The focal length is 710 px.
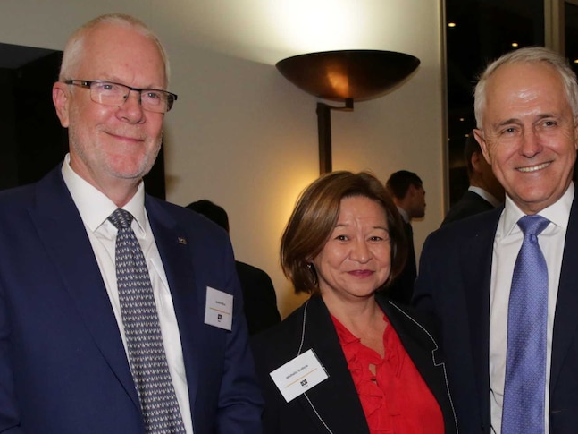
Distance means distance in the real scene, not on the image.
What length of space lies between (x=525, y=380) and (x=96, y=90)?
1273 mm

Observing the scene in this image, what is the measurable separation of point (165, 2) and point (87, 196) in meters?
2.69

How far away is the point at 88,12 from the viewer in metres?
3.78

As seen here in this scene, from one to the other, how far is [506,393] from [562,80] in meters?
0.85

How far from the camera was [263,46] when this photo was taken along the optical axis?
184 inches

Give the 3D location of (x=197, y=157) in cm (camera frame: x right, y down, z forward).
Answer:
(-54, -35, 426)

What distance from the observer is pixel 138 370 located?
5.27 feet

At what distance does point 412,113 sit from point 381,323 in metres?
3.91

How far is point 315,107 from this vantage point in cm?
503

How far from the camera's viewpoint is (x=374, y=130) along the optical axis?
5.53 meters

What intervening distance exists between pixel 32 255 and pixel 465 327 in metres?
1.18

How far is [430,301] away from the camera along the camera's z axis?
225cm

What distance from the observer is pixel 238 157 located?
14.8 feet

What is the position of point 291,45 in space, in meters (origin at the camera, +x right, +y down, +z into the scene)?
(0.02, -1.17, 4.86)

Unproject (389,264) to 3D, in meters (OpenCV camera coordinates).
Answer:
(0.31, 0.14, 2.17)

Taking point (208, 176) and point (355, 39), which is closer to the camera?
point (208, 176)

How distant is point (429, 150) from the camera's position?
603 centimetres

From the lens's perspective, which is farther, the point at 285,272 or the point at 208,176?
the point at 208,176

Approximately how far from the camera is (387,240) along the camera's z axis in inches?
85.7

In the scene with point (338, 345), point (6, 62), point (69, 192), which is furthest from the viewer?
point (6, 62)

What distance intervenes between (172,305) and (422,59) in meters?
4.68

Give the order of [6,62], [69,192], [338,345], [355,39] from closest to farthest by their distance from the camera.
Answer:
[69,192] < [338,345] < [6,62] < [355,39]

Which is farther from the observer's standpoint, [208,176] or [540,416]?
[208,176]
